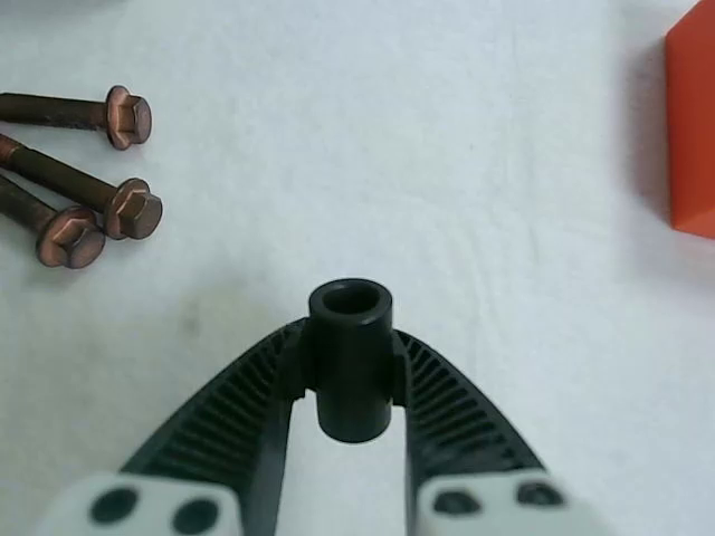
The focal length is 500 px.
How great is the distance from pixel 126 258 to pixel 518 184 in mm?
146

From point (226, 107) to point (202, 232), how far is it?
5.0 cm

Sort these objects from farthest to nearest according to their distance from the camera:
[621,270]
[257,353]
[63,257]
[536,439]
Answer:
1. [621,270]
2. [536,439]
3. [63,257]
4. [257,353]

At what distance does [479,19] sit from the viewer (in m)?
0.220

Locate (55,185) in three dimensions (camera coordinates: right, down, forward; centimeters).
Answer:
(-10.0, -2.6, 16.1)

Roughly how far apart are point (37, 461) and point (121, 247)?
0.068m

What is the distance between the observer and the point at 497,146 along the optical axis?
7.99 inches

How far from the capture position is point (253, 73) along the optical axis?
19.4 centimetres

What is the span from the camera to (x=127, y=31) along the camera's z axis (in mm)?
190

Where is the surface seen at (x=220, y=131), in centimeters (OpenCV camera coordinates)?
(-5.4, -5.0, 18.5)

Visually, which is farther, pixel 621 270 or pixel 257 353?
pixel 621 270

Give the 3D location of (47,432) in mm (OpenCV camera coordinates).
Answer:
(-94, 48, 148)

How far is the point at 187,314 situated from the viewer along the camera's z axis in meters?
0.164

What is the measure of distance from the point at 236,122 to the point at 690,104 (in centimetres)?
18.2

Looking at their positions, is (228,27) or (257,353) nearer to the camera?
(257,353)

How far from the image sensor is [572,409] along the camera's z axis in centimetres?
17.6

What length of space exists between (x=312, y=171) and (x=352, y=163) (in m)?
0.016

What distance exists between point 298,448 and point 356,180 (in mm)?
96

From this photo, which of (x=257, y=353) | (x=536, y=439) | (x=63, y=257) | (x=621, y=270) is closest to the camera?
(x=257, y=353)

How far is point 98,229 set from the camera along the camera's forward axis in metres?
0.158

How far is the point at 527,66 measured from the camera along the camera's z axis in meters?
0.217

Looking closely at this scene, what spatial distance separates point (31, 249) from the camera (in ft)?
0.532

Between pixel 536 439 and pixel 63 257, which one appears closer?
pixel 63 257
